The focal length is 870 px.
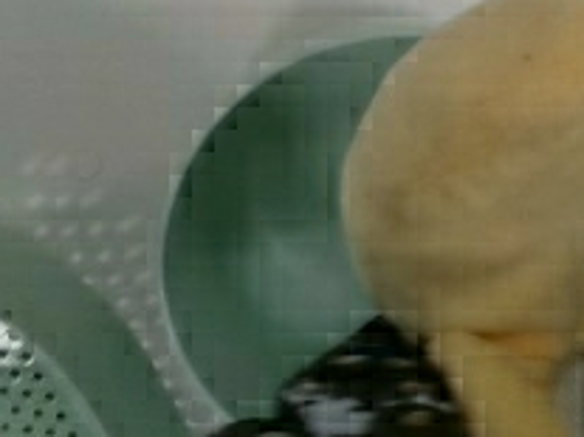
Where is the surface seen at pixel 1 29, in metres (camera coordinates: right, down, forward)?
(-0.102, -0.067, 0.309)

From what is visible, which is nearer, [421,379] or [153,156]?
[421,379]

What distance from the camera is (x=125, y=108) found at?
29.8 cm

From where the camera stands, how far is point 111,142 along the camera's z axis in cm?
29.6

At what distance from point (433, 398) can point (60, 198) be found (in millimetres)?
200

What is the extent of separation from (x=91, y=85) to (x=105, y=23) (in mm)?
23

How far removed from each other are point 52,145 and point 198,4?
7.0 centimetres

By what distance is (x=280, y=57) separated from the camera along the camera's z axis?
0.971 ft

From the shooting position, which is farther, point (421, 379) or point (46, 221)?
point (46, 221)

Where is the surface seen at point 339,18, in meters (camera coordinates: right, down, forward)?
(0.017, -0.069, 0.297)

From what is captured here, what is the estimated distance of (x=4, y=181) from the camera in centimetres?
29.8

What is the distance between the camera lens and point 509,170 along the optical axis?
138mm

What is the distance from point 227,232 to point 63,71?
0.273 feet

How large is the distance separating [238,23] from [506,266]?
0.184 m

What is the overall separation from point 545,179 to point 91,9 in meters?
0.213

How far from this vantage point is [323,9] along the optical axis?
29.8 centimetres

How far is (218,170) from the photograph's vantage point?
28.7cm

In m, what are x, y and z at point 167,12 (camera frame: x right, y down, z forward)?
(-0.043, -0.072, 0.304)

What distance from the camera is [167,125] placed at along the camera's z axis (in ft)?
0.969

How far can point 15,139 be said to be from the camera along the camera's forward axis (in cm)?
30.0
